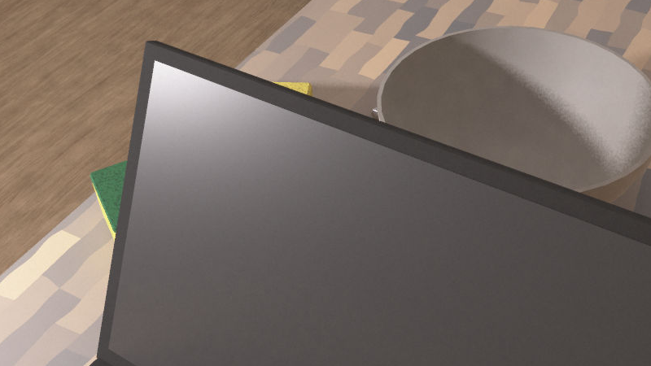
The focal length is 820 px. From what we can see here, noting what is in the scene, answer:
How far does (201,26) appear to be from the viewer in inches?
87.95

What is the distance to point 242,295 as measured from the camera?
1.444 ft

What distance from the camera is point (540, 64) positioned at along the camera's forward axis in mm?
646

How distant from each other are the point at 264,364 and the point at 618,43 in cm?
48.9

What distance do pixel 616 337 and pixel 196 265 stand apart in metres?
0.23

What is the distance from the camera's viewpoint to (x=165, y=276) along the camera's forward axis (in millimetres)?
468

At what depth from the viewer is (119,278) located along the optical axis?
1.603 feet

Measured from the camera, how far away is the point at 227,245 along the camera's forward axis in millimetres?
441

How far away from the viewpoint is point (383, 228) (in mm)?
389

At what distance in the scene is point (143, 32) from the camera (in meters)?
2.23

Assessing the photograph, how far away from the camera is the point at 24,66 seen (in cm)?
213.8

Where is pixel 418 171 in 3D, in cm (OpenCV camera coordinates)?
(4.3, -0.5, 37.5)

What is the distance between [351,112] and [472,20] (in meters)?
0.44

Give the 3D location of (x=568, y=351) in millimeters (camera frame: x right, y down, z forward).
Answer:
(104, 72, 351)

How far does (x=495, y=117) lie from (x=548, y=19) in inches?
7.32

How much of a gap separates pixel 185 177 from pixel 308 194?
7.9 centimetres

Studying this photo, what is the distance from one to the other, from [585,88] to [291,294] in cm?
32.8

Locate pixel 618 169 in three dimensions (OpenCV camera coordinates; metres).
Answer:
(0.209, -0.010, 0.583)
